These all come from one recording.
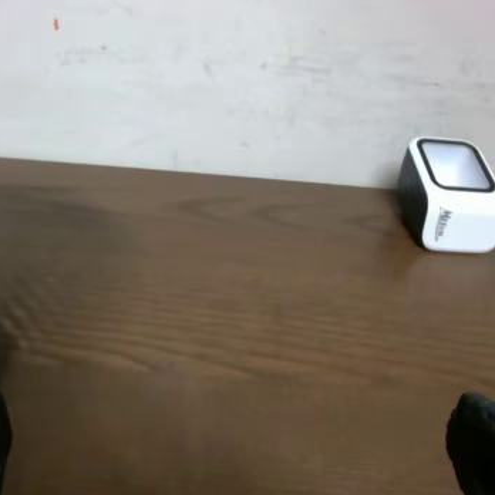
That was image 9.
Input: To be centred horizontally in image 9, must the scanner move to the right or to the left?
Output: left
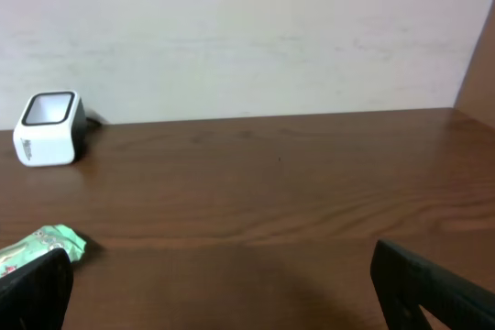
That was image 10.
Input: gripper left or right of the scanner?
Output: right
